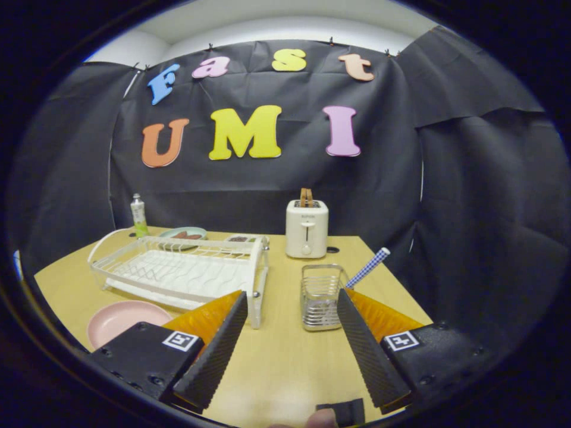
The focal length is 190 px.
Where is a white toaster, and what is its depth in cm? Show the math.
Location: (307, 229)
Endpoints: (285, 228), (327, 229)
Span in pixels = √((327 - 285)² + (229 - 228)²) = 42 px
Real span ≈ 11.3 cm
Depth = focal length · real span / span in pixels = 190 · 11.3 / 42 = 51.1 cm
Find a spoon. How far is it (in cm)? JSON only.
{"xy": [367, 267], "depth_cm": 22.3}
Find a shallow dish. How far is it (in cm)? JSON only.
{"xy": [183, 233], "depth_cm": 68.4}
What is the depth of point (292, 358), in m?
0.19
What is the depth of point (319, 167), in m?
0.81
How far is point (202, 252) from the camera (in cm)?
55.1
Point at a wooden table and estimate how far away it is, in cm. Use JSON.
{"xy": [276, 357], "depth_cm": 19.5}
